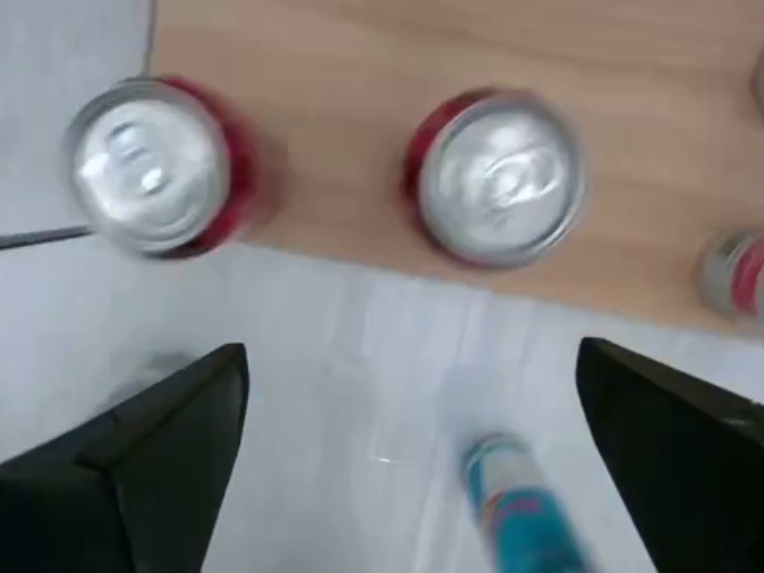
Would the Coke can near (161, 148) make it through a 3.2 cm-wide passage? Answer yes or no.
No
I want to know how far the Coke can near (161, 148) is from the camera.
I'd estimate 17.1 cm.
